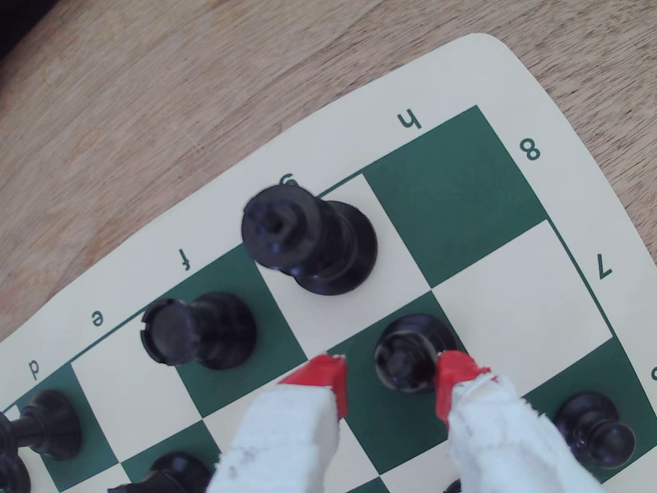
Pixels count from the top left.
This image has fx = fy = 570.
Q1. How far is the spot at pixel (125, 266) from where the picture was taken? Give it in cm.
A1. About 16.3 centimetres from the camera.

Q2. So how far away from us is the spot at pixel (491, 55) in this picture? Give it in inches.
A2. Its depth is about 5.9 inches.

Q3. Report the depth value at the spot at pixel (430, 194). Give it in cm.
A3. The camera is 14.9 centimetres from the spot at pixel (430, 194).

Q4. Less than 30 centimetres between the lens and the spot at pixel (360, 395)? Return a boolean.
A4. true

